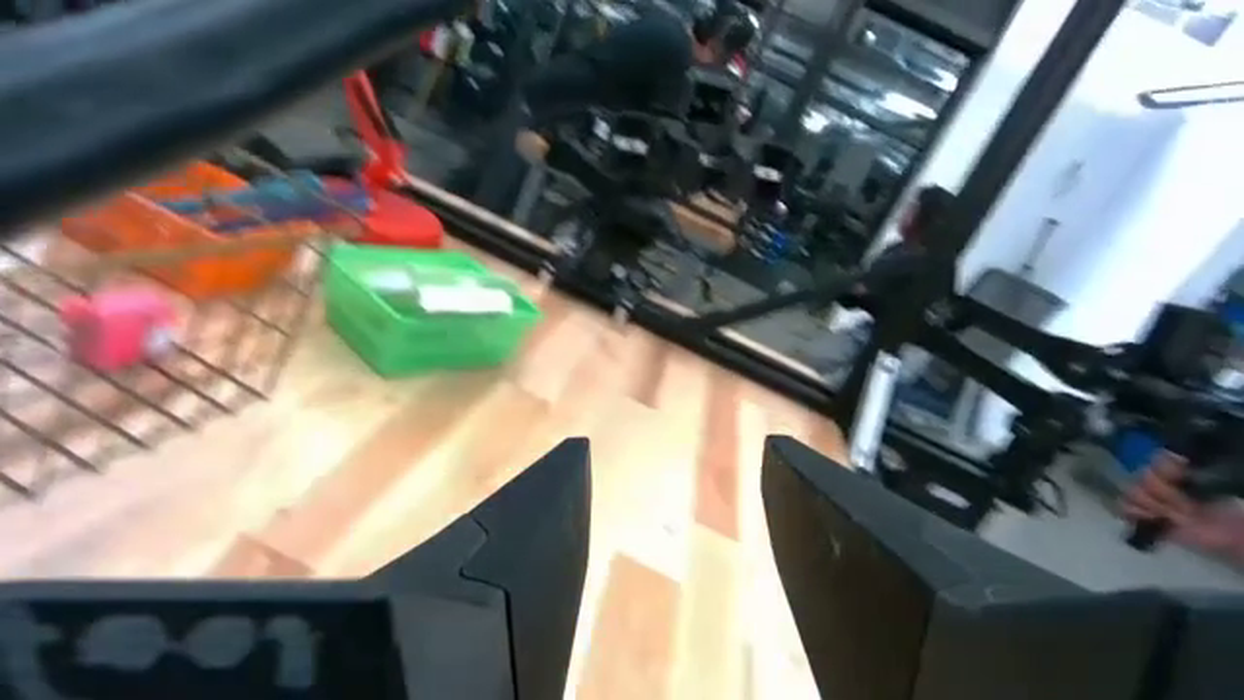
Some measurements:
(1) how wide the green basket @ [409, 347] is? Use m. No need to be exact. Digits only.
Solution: 0.17
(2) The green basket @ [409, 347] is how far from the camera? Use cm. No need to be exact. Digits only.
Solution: 45
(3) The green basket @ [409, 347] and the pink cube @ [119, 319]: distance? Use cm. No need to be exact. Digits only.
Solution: 16
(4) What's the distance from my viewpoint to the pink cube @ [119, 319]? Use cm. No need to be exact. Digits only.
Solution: 34
